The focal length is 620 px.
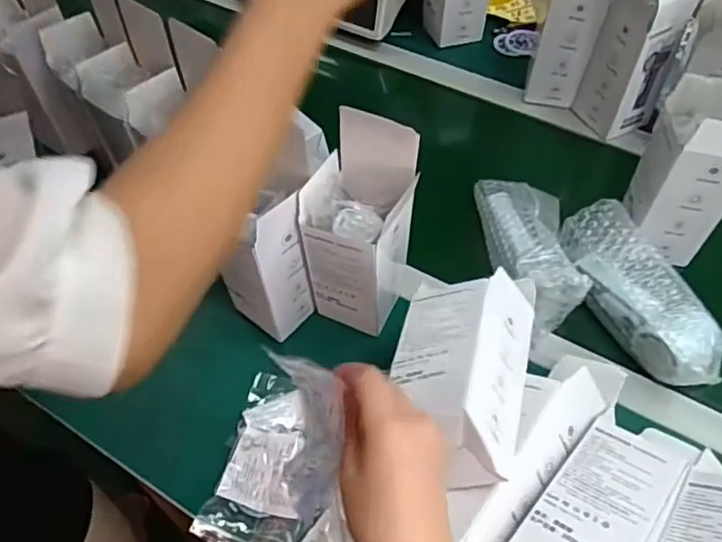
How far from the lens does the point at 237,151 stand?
31.0 centimetres

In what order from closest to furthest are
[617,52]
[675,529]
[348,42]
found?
[675,529] < [617,52] < [348,42]

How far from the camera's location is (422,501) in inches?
12.67

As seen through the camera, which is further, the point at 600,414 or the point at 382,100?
the point at 382,100

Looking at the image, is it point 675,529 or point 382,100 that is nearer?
point 675,529

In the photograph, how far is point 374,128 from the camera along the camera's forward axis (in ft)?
1.672

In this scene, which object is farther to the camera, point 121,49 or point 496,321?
point 121,49

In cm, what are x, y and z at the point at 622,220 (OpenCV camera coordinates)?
(27.2, -5.2, 64.4)

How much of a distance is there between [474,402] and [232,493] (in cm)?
25.5

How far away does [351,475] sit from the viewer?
0.334m

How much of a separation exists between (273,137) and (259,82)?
0.095ft

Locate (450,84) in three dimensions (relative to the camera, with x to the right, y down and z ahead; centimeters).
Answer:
(13.2, -27.5, 91.2)

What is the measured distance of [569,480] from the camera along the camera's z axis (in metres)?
0.462

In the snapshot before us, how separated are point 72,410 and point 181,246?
1.308 ft

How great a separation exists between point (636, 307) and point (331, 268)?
300 mm

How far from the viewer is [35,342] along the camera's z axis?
0.827ft

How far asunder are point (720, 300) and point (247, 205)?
806 millimetres

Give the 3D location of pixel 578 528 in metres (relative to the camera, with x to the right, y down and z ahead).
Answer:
(0.149, 0.177, 0.425)

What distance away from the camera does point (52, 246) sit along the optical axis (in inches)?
9.90

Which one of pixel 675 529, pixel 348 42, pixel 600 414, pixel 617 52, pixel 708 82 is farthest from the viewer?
pixel 348 42

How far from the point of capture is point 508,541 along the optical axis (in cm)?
42.5

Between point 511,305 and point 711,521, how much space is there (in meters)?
0.212

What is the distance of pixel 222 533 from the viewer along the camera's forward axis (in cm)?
52.8
